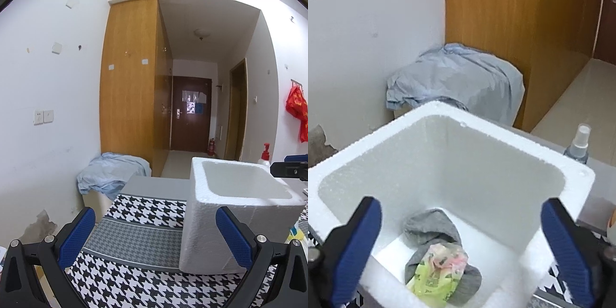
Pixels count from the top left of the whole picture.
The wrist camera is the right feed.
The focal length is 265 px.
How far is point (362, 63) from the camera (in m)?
1.171
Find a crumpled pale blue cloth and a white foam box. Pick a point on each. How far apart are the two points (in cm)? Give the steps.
Crumpled pale blue cloth: at (456, 79), depth ≈ 125.5 cm
White foam box: at (496, 188), depth ≈ 25.4 cm
Offset across the image ≈ 30.8 cm
Depth offset = 125.5 − 25.4 = 100.1 cm
Straight-line distance = √(offset across the image² + depth offset²) = √(30.8² + 100.1²) = 104.7 cm
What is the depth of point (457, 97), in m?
1.139
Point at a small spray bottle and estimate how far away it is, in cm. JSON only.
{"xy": [579, 142], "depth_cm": 31.0}
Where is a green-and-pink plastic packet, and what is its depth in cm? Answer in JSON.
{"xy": [439, 277], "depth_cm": 21.2}
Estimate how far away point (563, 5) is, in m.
1.495
